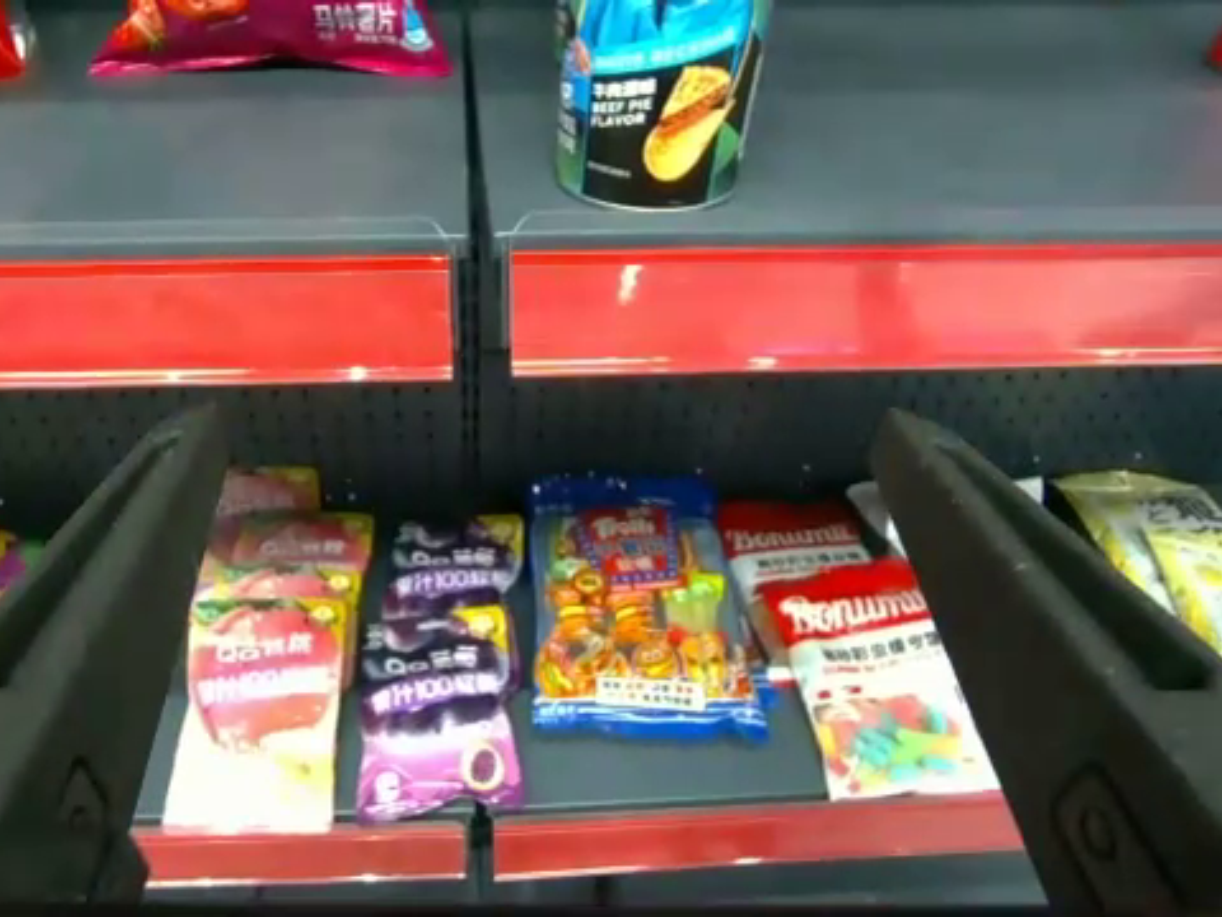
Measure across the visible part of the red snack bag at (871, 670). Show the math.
Real size: about 16.3 cm
Endpoints: (836, 570), (914, 790)
Size in the image = sqrt((914 - 836)^2 + (790 - 570)^2) = 233 px
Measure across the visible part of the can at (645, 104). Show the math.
Real size: about 6.1 cm
Endpoints: (562, 103), (750, 106)
Size in the image = sqrt((750 - 562)^2 + (106 - 103)^2) = 188 px
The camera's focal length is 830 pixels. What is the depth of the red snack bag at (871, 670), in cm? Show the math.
Depth = focal length * real size / size in the image = 830 * 16.3 / 233 = 58.1 cm
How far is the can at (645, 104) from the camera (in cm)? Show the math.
Depth = focal length * real size / size in the image = 830 * 6.1 / 188 = 26.9 cm
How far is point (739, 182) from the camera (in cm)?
28.6
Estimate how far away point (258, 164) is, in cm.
30.2
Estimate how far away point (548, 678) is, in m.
0.579
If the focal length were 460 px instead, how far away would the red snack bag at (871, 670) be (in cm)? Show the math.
Depth = focal length * real size / size in the image = 460 * 16.3 / 233 = 32.2 cm
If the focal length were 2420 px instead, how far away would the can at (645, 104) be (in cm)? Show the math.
Depth = focal length * real size / size in the image = 2420 * 6.1 / 188 = 78.5 cm
